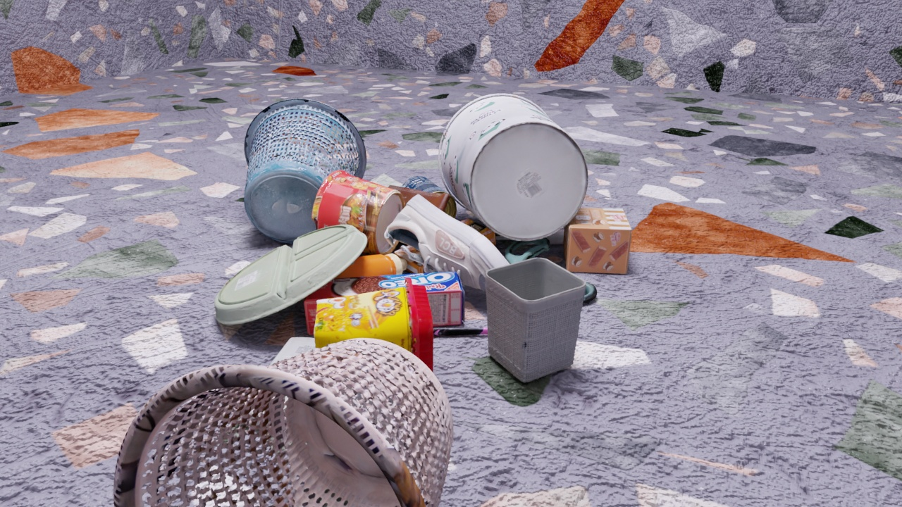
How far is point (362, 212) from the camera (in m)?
0.992
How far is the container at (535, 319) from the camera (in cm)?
76.0
